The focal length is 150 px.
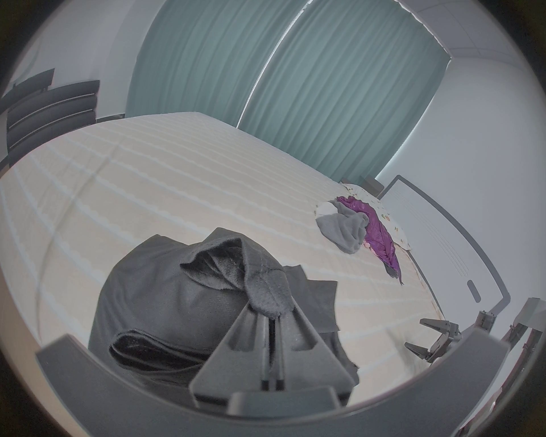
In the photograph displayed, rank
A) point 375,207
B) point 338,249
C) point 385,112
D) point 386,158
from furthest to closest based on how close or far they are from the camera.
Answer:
point 386,158 → point 385,112 → point 375,207 → point 338,249

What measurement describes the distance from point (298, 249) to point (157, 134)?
0.666m

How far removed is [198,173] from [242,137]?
679mm

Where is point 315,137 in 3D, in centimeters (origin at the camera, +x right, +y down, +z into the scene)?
(45.1, -85.5, 140.0)

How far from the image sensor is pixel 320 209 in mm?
543

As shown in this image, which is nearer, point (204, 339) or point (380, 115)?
point (204, 339)

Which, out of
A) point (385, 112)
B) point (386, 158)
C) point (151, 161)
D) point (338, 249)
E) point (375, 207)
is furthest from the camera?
point (386, 158)

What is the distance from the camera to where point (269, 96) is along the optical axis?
1.178 meters

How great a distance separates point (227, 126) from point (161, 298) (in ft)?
3.970

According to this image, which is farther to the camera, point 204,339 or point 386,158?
point 386,158

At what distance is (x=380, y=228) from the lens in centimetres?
57.6

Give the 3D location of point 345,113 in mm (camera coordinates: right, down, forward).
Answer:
(741, -1070, 1202)

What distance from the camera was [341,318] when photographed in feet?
0.831

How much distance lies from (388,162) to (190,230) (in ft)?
6.769

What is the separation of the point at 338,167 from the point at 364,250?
1.342 m

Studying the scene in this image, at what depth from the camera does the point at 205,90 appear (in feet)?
3.730

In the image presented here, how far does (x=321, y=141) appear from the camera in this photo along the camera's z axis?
1419 millimetres

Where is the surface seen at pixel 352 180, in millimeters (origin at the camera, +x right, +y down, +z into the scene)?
(999, -482, 1676)

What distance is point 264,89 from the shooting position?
44.76 inches

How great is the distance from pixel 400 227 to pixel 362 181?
0.940 metres

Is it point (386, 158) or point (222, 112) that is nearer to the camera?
point (222, 112)

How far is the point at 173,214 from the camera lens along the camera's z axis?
9.77 inches

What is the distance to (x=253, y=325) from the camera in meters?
0.061
